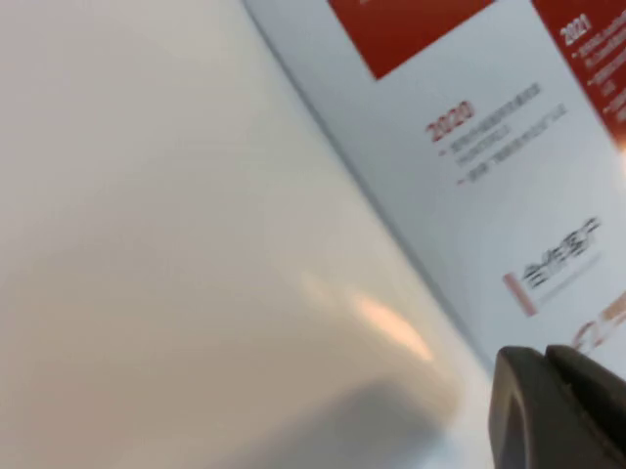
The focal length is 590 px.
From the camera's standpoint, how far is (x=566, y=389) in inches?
3.65

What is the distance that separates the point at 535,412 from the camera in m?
0.085

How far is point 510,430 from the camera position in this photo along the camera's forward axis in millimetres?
101

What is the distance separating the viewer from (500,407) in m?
0.109

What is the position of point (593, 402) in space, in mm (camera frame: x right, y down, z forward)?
(43, 24, 91)

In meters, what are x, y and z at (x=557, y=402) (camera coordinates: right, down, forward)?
(0.037, 0.024, 0.088)

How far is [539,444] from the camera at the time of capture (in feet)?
0.253

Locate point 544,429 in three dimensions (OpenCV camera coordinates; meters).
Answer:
(0.032, 0.025, 0.081)

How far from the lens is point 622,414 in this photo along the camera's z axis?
0.085 meters

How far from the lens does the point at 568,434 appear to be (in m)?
0.079

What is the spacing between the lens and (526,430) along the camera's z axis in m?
0.083

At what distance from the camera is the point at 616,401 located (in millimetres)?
88
